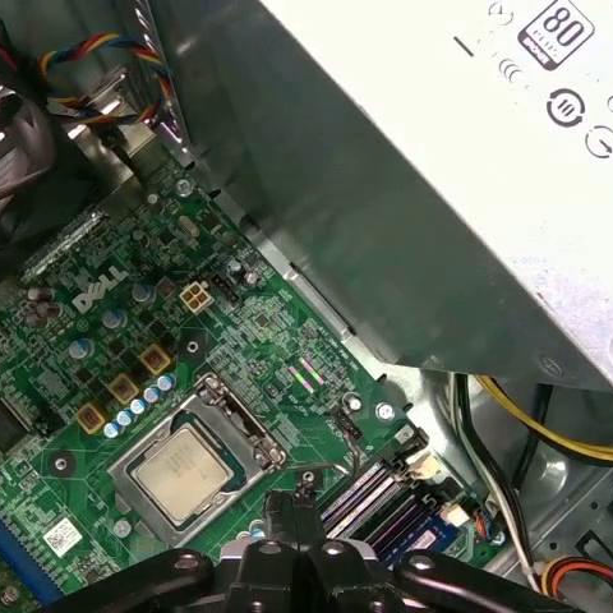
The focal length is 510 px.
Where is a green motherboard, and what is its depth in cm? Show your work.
Location: (152, 303)
Edge pixels: (8, 526), (290, 287)
Span in the image = sqrt((290 - 8)**2 + (526 - 287)**2) = 370 px
Real span ~ 15.9 cm
Depth = focal length * real span / span in the image = 510 * 15.9 / 370 = 21.9 cm
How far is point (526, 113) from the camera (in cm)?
8.4
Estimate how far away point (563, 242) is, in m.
0.083
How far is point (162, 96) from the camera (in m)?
0.173
